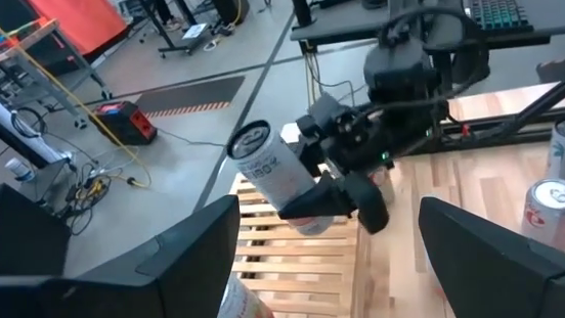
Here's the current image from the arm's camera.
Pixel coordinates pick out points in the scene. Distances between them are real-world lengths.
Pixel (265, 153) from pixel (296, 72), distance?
277.4 centimetres.

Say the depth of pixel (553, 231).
45.6 centimetres.

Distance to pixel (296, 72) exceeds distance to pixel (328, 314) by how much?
258.1 centimetres.

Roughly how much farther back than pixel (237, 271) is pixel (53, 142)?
339.7 centimetres.

